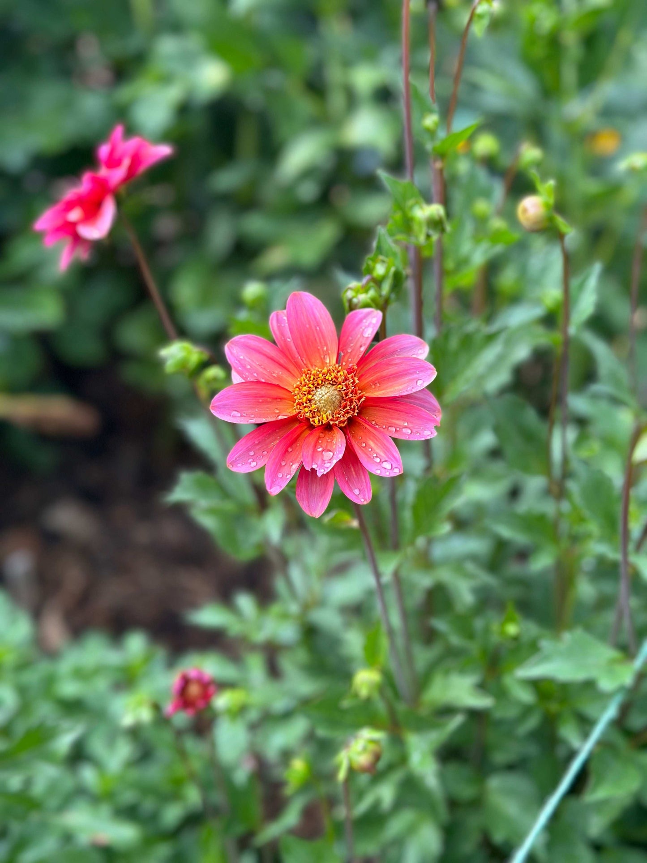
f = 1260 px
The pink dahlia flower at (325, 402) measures 8 centimeters across.
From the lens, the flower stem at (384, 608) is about 52 centimeters away.
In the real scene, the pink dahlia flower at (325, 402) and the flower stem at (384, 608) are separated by 11 centimeters, point to point.
